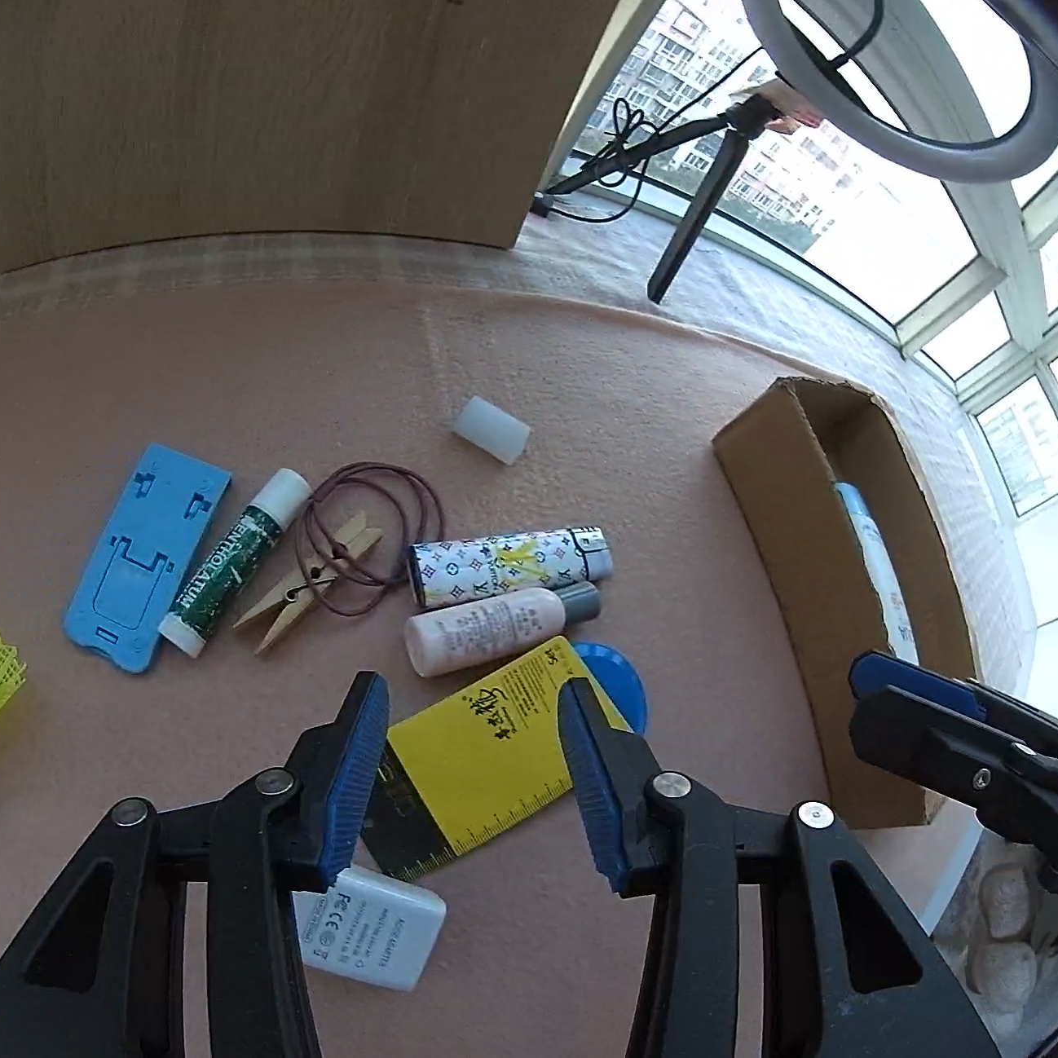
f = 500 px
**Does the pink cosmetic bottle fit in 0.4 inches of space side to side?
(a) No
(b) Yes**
(a) No

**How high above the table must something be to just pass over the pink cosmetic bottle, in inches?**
0.8 inches

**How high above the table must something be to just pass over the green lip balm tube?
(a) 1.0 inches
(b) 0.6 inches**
(b) 0.6 inches

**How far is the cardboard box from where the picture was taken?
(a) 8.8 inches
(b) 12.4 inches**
(a) 8.8 inches

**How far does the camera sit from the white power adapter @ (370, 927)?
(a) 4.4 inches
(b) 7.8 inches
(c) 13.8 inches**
(a) 4.4 inches

